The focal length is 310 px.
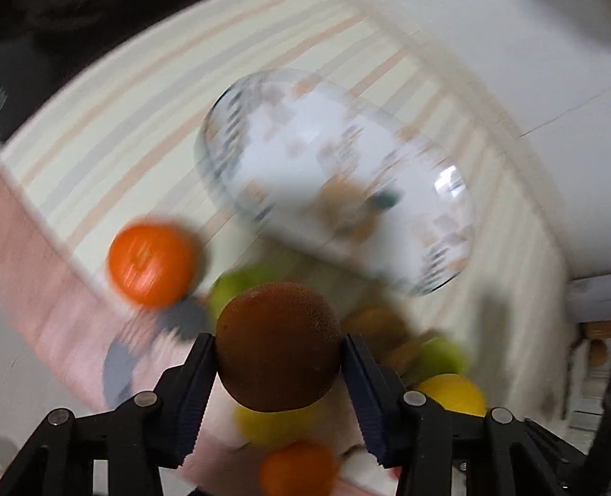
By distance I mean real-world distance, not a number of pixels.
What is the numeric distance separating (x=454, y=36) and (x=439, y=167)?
0.681ft

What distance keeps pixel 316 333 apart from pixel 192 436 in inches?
2.26

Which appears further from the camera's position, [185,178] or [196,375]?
[185,178]

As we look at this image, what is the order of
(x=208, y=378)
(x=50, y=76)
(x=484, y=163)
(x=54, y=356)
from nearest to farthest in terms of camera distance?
(x=208, y=378) → (x=54, y=356) → (x=50, y=76) → (x=484, y=163)

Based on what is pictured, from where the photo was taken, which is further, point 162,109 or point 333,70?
point 333,70

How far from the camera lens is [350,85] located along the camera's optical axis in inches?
12.43

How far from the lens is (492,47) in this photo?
0.284 metres

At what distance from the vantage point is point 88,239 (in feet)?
0.667

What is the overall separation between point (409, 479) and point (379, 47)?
1.476 ft

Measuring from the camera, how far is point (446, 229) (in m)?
0.303

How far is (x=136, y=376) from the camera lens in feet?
0.650

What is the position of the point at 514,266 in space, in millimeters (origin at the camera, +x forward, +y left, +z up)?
(362, -296, -23)

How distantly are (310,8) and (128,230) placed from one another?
374 millimetres

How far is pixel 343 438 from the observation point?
24.3cm

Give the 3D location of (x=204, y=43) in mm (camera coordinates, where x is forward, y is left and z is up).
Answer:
(267, 104, 225)

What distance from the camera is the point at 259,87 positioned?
0.252 meters

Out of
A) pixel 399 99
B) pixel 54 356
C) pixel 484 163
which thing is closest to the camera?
pixel 54 356

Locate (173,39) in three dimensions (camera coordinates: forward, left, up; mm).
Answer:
(256, 137, 230)

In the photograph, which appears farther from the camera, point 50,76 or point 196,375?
point 50,76

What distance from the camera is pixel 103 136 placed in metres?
0.219

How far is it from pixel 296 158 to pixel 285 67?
11.9cm

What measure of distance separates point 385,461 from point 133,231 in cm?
18.6

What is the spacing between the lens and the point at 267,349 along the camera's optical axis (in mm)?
104
